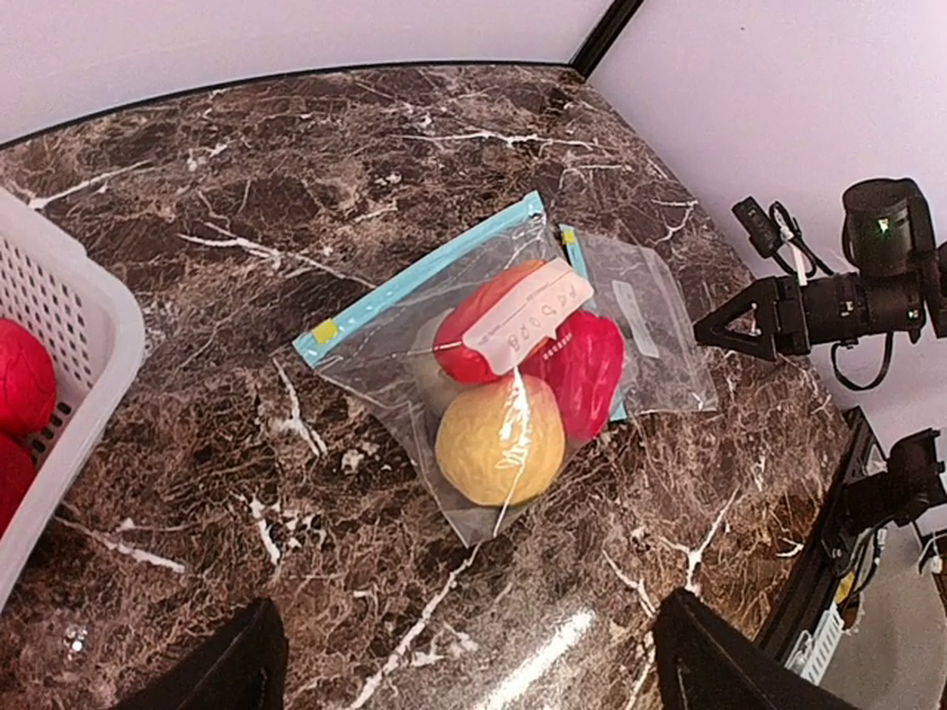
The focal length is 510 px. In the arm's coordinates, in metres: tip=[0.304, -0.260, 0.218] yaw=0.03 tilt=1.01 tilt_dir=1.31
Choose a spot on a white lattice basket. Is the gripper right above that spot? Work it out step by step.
White lattice basket: at (80, 311)
Spot straight below the gripper: (323, 621)
Error right in the image: about -0.147 m
Error up in the image: about 0.117 m
Image right, in the arm's axes = (cos(yaw), sin(yaw)) = (cos(0.03), sin(0.03)) = (1.000, 0.030)
Image up, in the arm's axes = (-sin(yaw), cos(yaw)) = (-0.030, 1.000)
Move = error right * image right + error up * image up = -0.147 * (1.000, 0.030) + 0.117 * (-0.030, 1.000) = (-0.151, 0.113) m
Target = tip + move = (0.304, -0.260) + (-0.151, 0.113) = (0.153, -0.147) m
Distance to move = sqrt((-0.151)^2 + 0.113^2) = 0.189 m
Lined up (within 0.02 m)? 0.189 >= 0.02, so no
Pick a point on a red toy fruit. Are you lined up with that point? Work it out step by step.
Red toy fruit: at (27, 377)
Spot straight below the gripper: (323, 621)
Error right in the image: about -0.178 m
Error up in the image: about 0.090 m
Image right, in the arm's axes = (cos(yaw), sin(yaw)) = (cos(0.03), sin(0.03)) = (1.000, 0.030)
Image up, in the arm's axes = (-sin(yaw), cos(yaw)) = (-0.030, 1.000)
Move = error right * image right + error up * image up = -0.178 * (1.000, 0.030) + 0.090 * (-0.030, 1.000) = (-0.181, 0.085) m
Target = tip + move = (0.304, -0.260) + (-0.181, 0.085) = (0.123, -0.175) m
Distance to move = sqrt((-0.181)^2 + 0.085^2) = 0.200 m
Lined up (within 0.02 m)? 0.200 >= 0.02, so no
